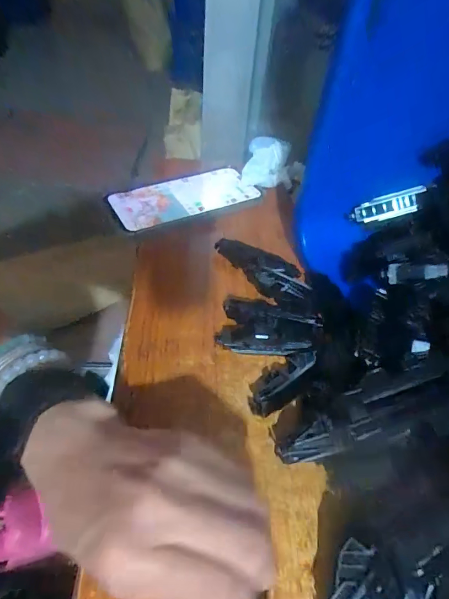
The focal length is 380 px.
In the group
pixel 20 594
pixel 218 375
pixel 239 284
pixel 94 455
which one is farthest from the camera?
pixel 20 594

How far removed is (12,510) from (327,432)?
36.4 cm

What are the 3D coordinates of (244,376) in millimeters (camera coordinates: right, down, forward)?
(15, 56, 278)

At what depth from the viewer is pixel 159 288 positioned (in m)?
0.333

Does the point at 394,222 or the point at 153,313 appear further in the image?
the point at 394,222

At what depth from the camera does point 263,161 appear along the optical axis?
0.458 meters

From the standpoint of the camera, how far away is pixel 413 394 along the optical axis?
0.222 m

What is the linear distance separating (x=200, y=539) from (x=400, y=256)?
0.258 meters

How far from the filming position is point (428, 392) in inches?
8.63

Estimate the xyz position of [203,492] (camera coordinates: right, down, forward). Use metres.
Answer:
(-0.009, 0.080, 0.158)

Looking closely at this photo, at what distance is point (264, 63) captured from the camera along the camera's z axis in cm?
59.6

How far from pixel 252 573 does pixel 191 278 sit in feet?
0.786

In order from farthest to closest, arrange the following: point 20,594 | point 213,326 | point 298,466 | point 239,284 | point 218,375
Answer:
point 20,594 > point 239,284 > point 213,326 > point 218,375 > point 298,466

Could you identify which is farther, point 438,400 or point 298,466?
point 298,466

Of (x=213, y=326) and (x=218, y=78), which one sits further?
(x=218, y=78)

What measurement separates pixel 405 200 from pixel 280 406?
0.730 feet

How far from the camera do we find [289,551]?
8.02 inches

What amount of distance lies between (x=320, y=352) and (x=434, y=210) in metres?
0.169

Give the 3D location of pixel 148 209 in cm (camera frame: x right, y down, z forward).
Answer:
(-7.9, -9.3, 39.7)

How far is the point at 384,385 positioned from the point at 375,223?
0.587 feet

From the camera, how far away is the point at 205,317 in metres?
0.310

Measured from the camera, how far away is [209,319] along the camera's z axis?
12.17 inches

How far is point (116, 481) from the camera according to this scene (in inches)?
6.30
